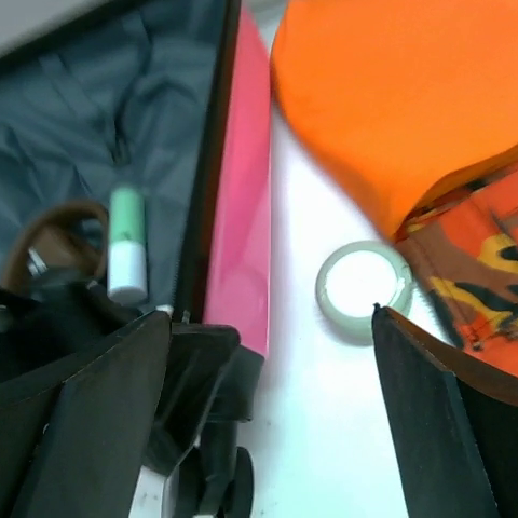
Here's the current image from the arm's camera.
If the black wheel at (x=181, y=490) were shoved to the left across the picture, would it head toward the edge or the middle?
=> The edge
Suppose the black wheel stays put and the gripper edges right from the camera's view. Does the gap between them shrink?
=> No
